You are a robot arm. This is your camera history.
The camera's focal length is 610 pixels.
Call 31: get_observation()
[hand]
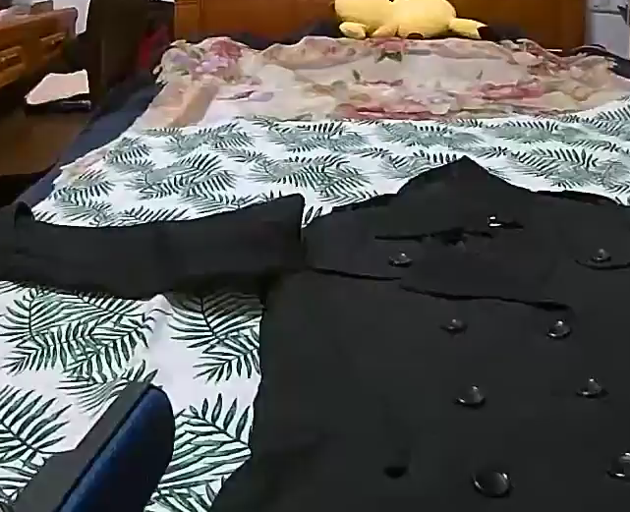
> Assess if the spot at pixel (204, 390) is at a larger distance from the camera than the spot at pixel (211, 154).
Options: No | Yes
No
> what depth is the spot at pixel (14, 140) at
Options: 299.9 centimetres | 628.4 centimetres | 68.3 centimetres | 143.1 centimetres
143.1 centimetres
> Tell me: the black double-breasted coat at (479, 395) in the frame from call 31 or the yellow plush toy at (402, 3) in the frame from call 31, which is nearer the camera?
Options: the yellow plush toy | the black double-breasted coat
the black double-breasted coat
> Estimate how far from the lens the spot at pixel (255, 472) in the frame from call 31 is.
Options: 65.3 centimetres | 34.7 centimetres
34.7 centimetres
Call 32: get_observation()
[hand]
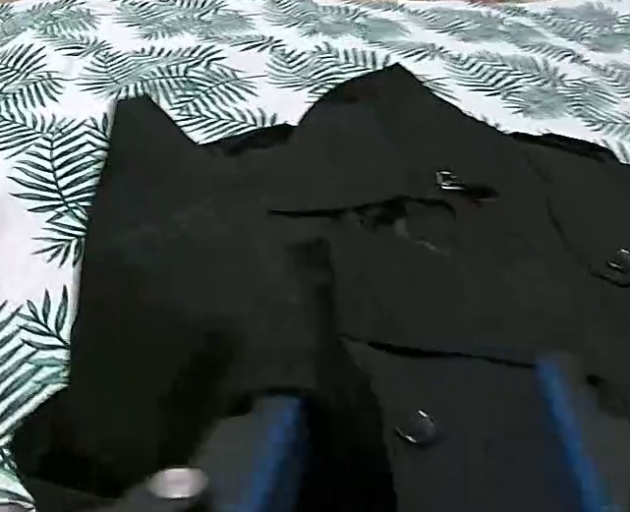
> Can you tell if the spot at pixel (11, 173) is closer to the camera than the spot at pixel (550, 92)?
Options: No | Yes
Yes
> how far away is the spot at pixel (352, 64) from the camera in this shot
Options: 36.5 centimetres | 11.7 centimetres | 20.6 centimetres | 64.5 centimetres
64.5 centimetres
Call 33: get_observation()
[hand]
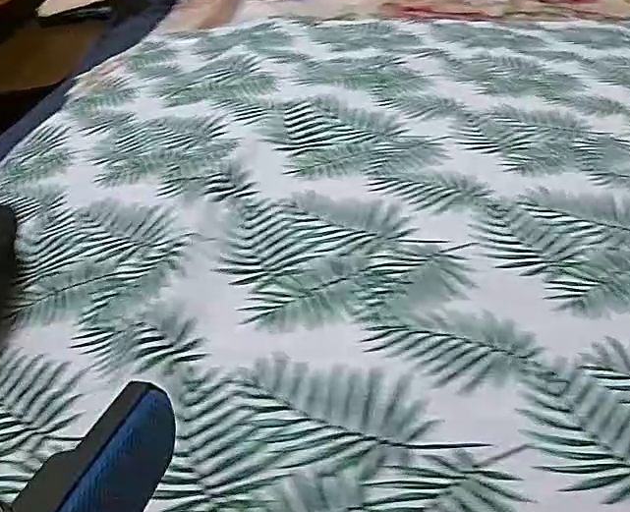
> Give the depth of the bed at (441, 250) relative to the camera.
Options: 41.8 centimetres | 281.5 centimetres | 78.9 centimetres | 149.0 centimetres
41.8 centimetres
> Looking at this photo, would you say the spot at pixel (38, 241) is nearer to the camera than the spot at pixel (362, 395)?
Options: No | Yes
No
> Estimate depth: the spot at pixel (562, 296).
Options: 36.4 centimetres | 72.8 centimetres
36.4 centimetres
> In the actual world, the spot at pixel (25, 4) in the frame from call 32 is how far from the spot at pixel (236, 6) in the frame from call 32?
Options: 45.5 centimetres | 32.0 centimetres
32.0 centimetres
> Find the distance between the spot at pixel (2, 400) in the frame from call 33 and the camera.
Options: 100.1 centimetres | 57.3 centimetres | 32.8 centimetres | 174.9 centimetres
32.8 centimetres
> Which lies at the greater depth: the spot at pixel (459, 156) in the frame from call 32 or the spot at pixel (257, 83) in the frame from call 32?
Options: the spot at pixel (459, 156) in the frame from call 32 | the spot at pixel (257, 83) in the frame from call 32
the spot at pixel (257, 83) in the frame from call 32
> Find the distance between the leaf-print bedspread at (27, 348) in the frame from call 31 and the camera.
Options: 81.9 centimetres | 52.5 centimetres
52.5 centimetres
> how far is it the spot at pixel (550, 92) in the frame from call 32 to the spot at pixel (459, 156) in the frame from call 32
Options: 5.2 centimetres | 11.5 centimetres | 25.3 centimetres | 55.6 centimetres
25.3 centimetres
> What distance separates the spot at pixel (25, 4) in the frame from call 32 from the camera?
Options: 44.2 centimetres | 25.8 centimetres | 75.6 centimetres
75.6 centimetres
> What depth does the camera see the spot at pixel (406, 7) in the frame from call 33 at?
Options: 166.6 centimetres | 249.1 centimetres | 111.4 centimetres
111.4 centimetres
